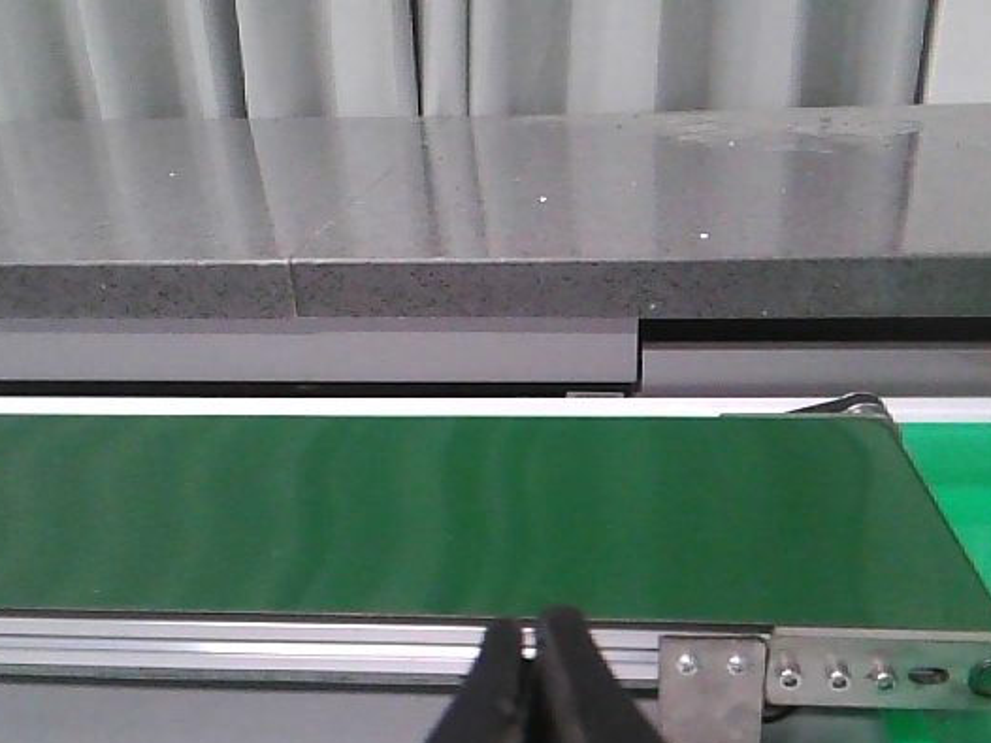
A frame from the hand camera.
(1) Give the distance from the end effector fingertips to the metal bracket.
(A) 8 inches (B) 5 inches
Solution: A
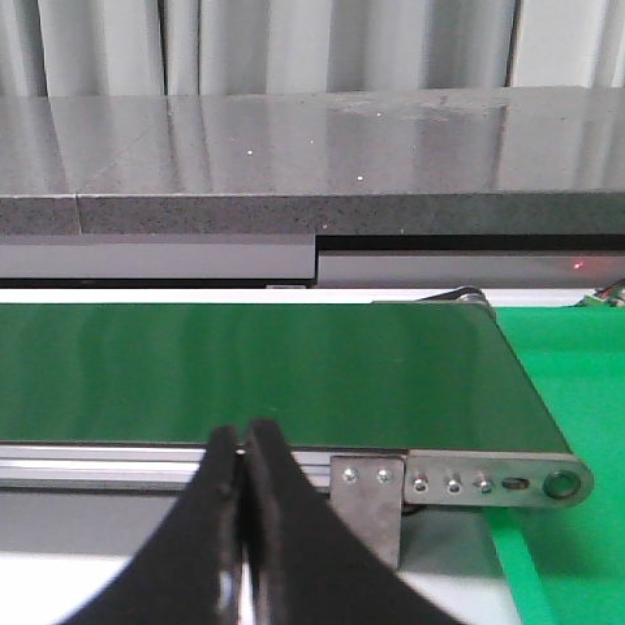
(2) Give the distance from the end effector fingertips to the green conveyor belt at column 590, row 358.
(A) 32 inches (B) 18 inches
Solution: B
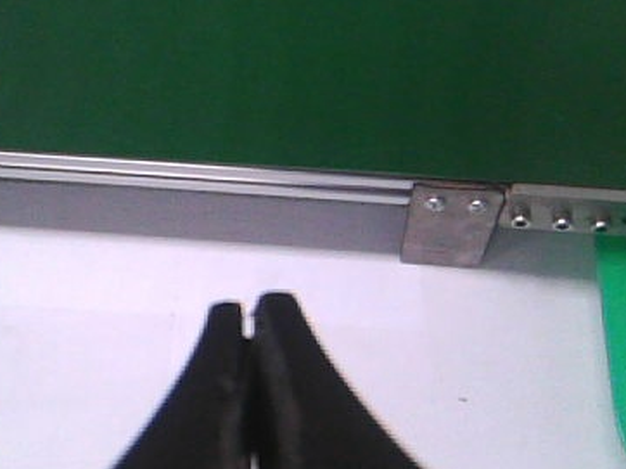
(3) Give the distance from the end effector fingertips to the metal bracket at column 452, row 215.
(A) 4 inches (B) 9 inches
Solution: B
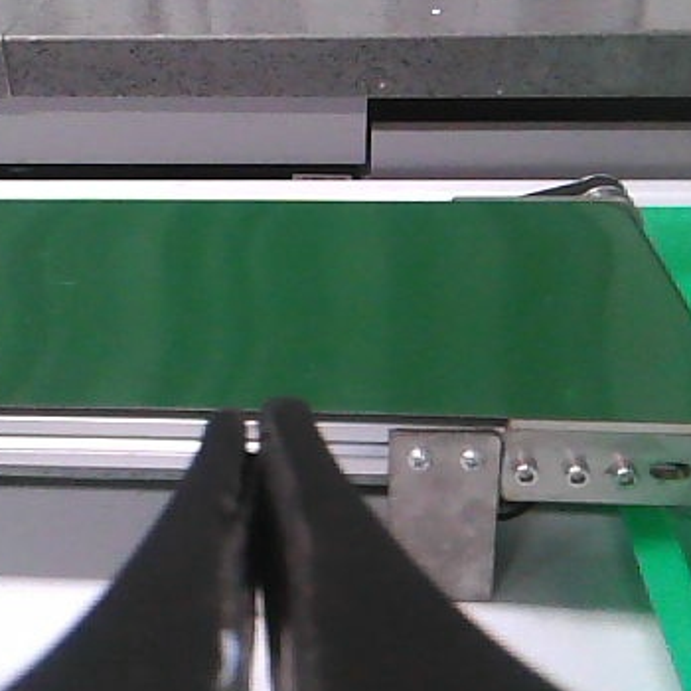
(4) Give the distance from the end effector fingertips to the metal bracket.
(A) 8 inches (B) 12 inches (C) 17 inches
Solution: A
